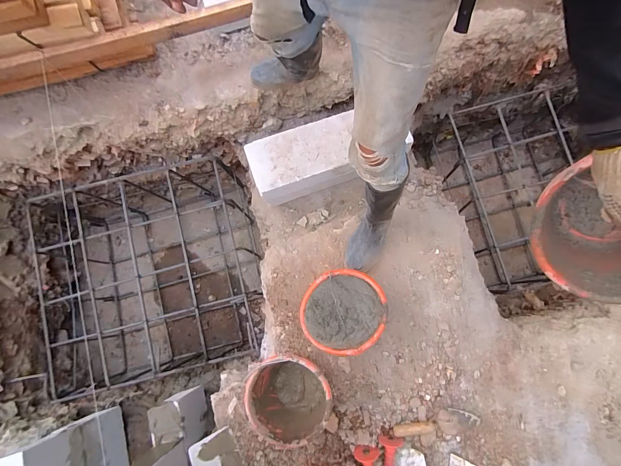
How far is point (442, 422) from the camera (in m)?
1.01
